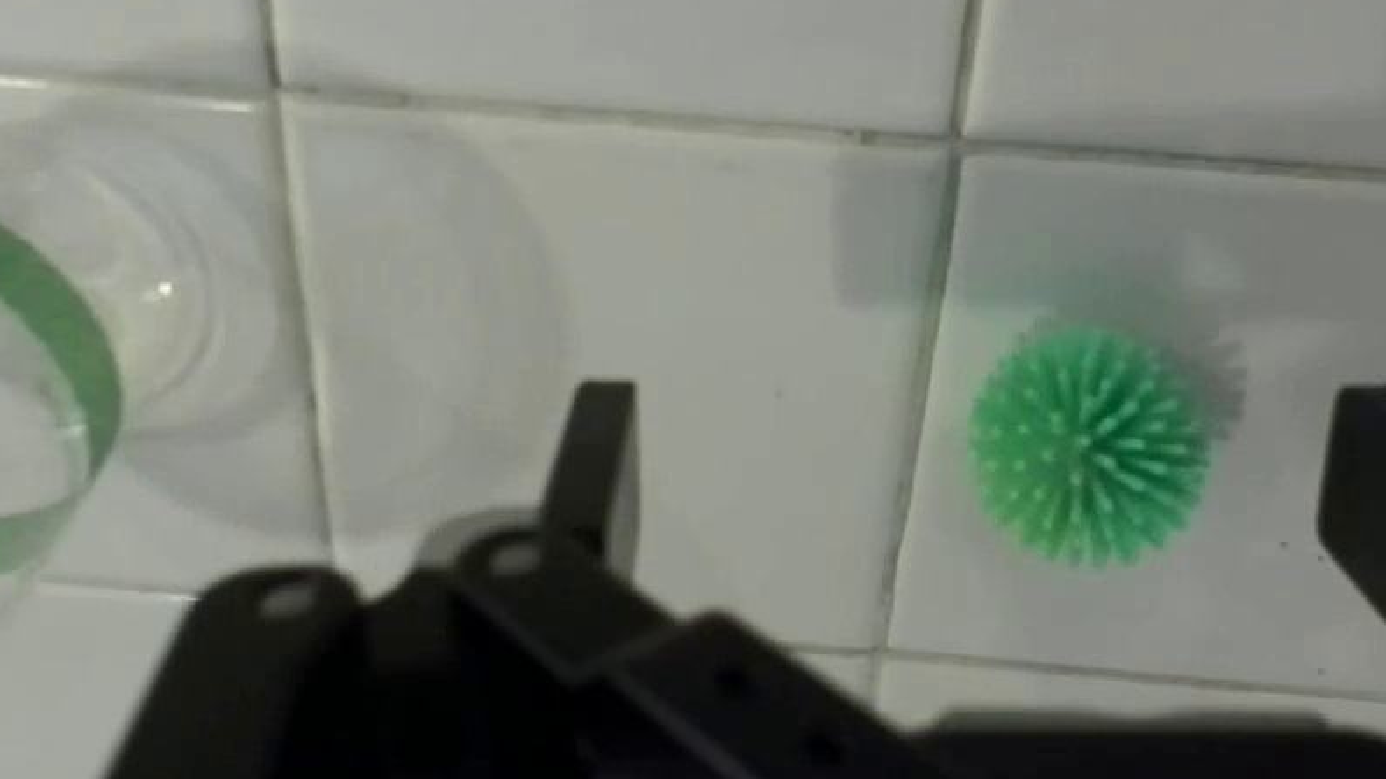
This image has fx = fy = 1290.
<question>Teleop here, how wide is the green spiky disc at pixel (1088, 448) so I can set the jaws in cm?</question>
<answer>4.0 cm.</answer>
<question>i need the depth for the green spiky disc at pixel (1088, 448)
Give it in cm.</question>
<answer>21.5 cm.</answer>
